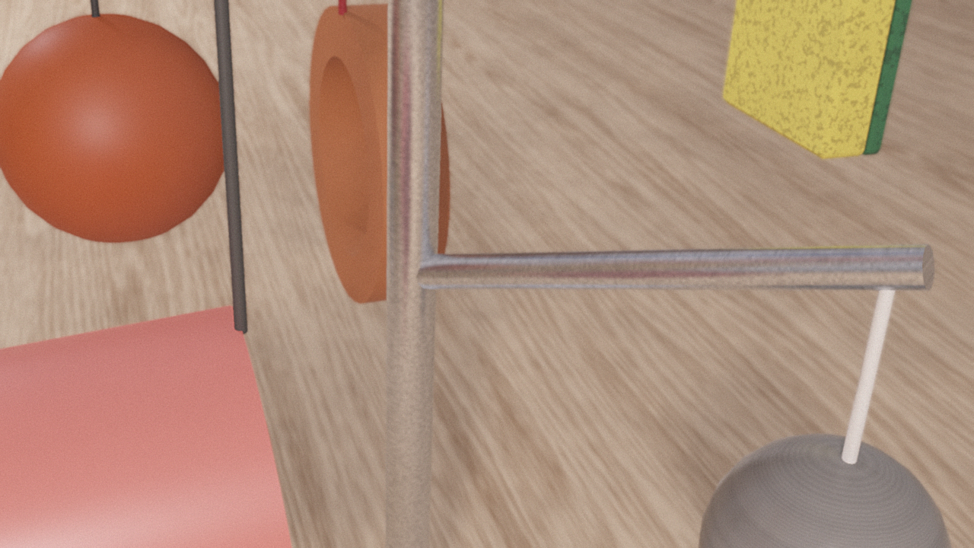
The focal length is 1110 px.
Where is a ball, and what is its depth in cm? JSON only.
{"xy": [110, 128], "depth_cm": 29.5}
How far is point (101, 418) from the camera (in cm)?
21.4
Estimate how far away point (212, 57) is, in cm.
133.4
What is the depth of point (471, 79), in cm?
129.7
